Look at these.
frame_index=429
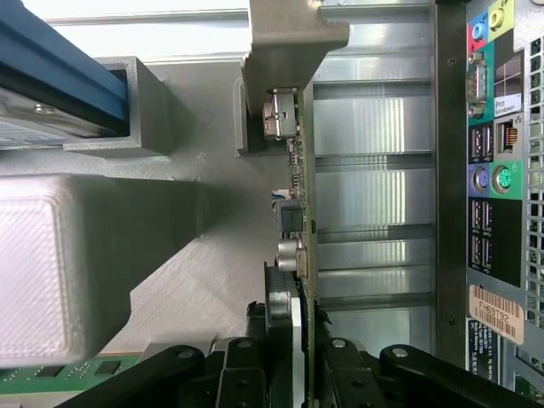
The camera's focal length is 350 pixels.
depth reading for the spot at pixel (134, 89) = 14.5 centimetres
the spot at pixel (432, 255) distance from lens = 18.8 centimetres
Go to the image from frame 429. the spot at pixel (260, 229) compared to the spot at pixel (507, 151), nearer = the spot at pixel (507, 151)
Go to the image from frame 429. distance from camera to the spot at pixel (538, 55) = 13.1 centimetres
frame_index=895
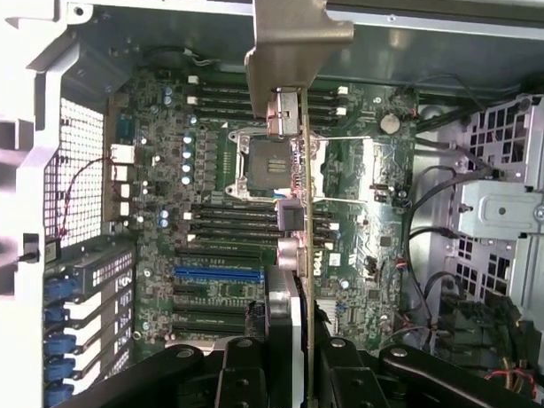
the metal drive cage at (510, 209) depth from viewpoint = 28.8 centimetres
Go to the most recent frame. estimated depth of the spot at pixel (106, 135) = 32.5 centimetres
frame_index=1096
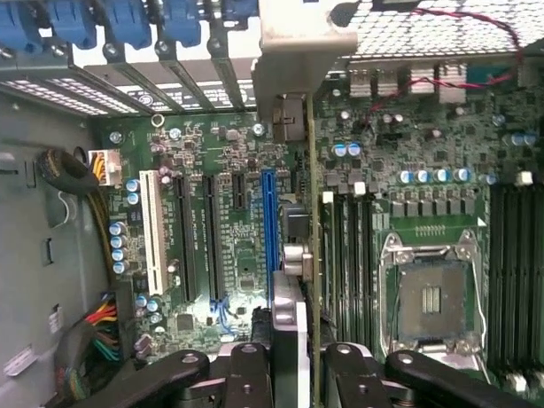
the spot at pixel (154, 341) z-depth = 25.4 centimetres
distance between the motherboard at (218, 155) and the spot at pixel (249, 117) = 3.3 centimetres
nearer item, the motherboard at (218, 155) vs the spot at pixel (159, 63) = the spot at pixel (159, 63)
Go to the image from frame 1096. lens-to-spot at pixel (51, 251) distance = 19.2 centimetres
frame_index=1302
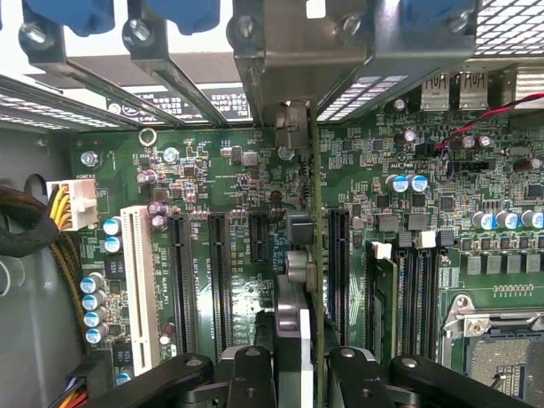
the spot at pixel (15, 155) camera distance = 14.9 centimetres
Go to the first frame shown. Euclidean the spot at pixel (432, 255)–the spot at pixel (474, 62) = 9.8 centimetres
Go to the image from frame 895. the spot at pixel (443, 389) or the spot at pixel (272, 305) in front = the spot at pixel (443, 389)
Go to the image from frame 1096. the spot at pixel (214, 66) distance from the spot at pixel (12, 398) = 17.7 centimetres
